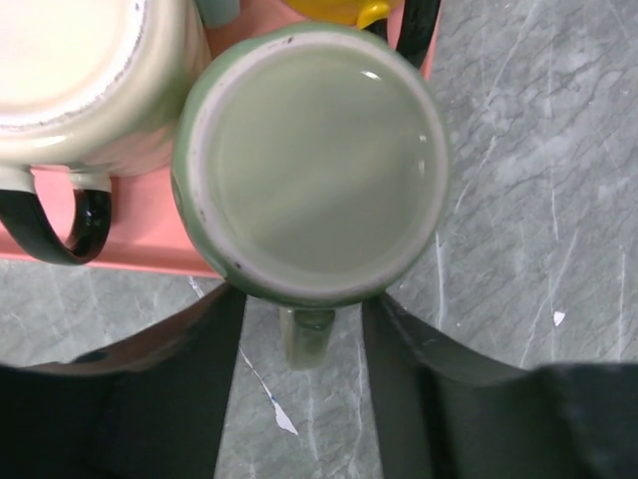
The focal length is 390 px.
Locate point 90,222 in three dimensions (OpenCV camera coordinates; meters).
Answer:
(-0.093, -0.008, 0.158)

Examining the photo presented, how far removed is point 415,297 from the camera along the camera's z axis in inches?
8.62

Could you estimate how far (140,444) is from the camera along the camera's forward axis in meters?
0.066

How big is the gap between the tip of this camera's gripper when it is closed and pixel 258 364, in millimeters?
79

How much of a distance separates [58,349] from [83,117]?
140mm

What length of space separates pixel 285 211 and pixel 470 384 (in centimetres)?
7.0

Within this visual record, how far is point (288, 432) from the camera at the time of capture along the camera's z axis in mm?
218

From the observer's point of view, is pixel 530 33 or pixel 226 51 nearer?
pixel 226 51

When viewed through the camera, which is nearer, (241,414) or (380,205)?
(380,205)

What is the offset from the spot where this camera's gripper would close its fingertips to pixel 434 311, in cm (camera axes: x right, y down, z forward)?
(7.3, 2.2, 7.4)

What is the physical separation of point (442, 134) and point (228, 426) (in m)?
0.184

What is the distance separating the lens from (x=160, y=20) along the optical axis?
0.311ft

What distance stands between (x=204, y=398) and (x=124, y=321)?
114mm

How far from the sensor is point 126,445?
0.063 meters

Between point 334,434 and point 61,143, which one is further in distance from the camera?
point 334,434

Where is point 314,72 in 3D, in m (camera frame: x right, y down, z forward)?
(-0.001, -0.044, 0.100)

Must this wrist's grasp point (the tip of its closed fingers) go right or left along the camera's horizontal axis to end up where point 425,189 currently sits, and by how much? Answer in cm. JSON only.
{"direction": "right", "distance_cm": 3.6}

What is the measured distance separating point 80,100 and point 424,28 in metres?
0.110

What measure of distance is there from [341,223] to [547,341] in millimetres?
205

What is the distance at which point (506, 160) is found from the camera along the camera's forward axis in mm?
216

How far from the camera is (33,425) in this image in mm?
45

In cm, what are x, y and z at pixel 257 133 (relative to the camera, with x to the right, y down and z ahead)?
(-1.5, -2.8, 9.9)

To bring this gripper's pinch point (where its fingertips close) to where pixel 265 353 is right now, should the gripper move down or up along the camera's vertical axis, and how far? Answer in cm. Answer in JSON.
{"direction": "down", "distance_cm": 4.2}

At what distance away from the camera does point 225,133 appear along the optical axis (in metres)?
0.098

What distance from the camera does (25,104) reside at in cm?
9.2
